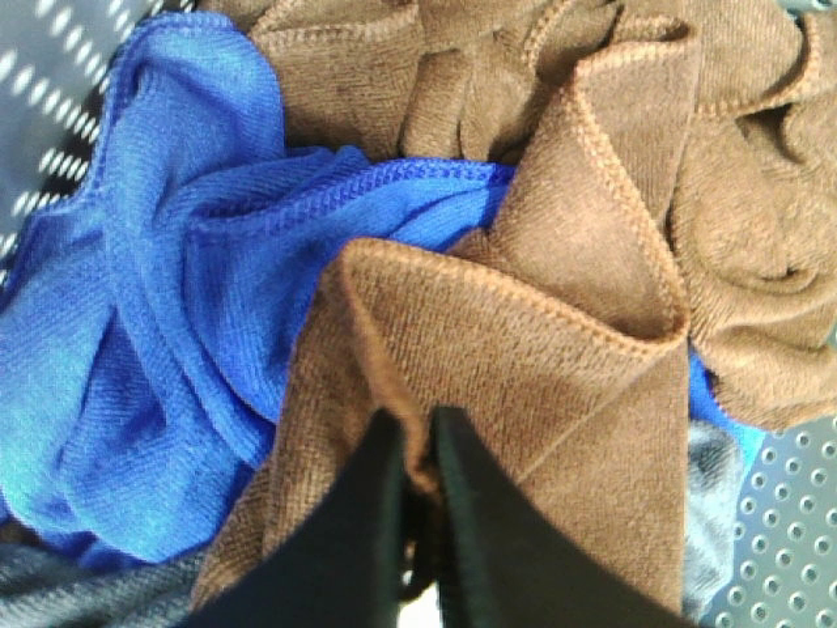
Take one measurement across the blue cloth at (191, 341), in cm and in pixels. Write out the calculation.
Actual size ≈ 11.1 cm
Edges: (75, 553), (298, 147)
Size in the image = √((298 − 75)² + (553 − 147)²) = 463 px
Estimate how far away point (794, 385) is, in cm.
19.9
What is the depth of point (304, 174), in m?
0.15
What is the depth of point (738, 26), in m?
0.18
